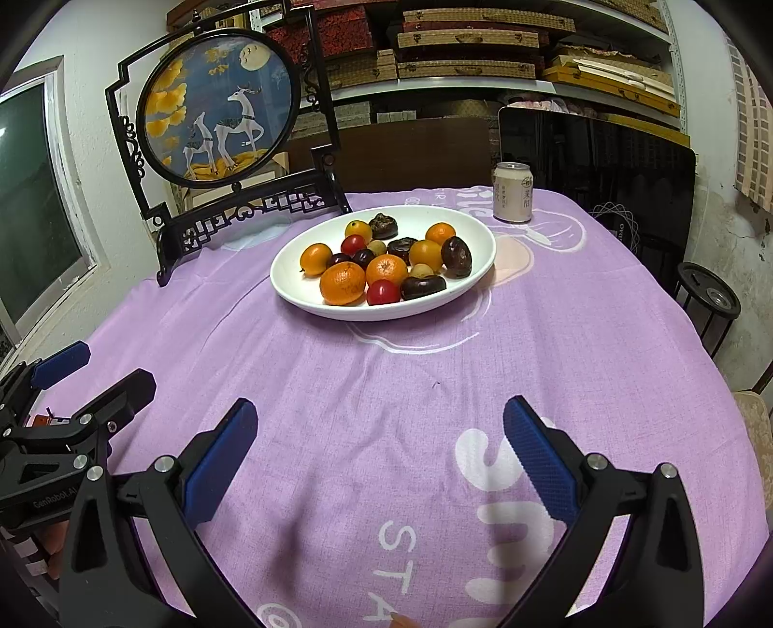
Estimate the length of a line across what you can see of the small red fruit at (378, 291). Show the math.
Real size: about 2.6 cm
Opposite edges: (367, 293), (398, 290)
Size in pixels = sqrt((398 - 367)^2 + (293 - 290)^2) = 31 px
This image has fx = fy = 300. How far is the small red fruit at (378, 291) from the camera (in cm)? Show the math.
Depth = focal length * real size / size in pixels = 300 * 2.6 / 31 = 25.2 cm
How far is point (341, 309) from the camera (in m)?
0.238
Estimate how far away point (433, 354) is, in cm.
23.5
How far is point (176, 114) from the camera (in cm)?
32.9
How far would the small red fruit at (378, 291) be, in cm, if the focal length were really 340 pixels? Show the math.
Depth = focal length * real size / size in pixels = 340 * 2.6 / 31 = 28.5 cm
